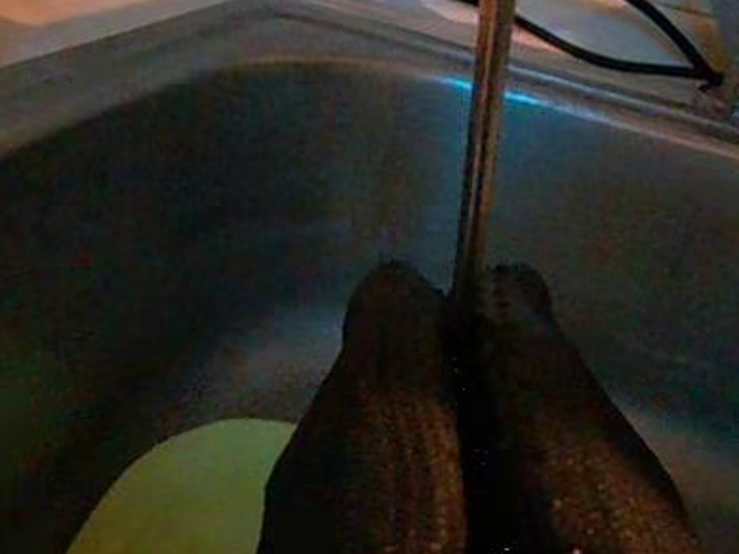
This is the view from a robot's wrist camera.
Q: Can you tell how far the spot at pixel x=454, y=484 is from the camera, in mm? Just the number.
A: 62
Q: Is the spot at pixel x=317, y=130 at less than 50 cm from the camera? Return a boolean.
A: true
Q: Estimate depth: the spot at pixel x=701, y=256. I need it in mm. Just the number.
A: 358
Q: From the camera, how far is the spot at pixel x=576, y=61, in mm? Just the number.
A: 404
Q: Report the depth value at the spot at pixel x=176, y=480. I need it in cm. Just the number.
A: 30.8
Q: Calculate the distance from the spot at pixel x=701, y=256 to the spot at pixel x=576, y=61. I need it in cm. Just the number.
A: 12.5
